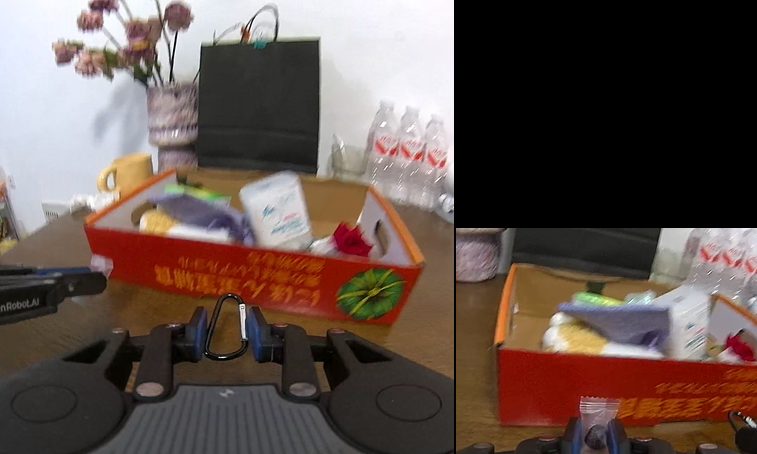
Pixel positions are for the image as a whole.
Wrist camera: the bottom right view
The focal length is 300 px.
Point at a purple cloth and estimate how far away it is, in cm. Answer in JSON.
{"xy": [621, 320], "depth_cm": 24.6}
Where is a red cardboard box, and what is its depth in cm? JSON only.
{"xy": [637, 388], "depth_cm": 22.2}
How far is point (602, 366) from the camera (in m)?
0.20
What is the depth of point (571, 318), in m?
0.29
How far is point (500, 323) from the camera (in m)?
0.21
